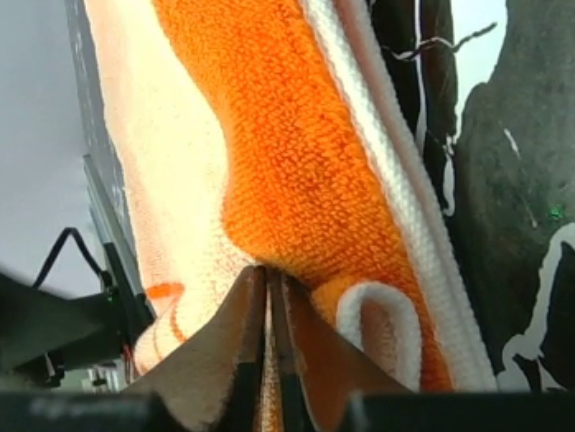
the spot at (560, 152) vs the spot at (422, 330) nearer = spot at (560, 152)
viewer distance to the spot at (493, 132) (m) = 0.097
depth margin the spot at (91, 208) over the spot at (406, 182) (m) = 0.728
farther item, the spot at (66, 216) vs the spot at (424, 371) = spot at (66, 216)
true distance the spot at (424, 371) to the spot at (406, 182) (m) = 0.033
